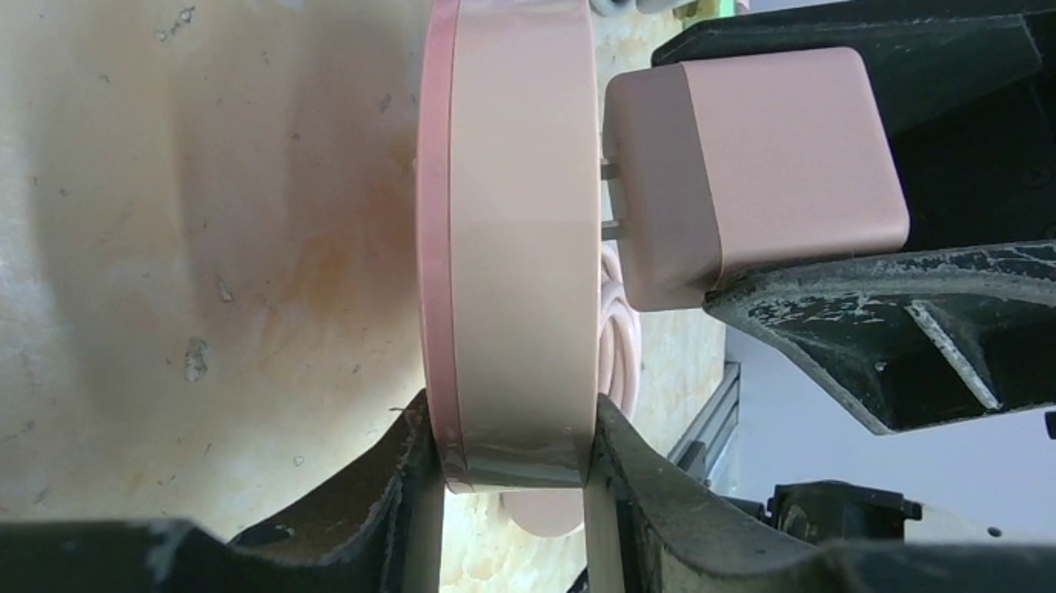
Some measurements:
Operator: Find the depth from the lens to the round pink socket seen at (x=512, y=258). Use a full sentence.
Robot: The estimated depth of the round pink socket seen at (x=512, y=258) from the camera is 100 millimetres.
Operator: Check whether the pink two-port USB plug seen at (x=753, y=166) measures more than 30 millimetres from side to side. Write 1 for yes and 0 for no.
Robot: 1
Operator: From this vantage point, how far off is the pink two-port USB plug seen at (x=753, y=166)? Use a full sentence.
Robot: The camera's distance to the pink two-port USB plug seen at (x=753, y=166) comes out to 108 millimetres.
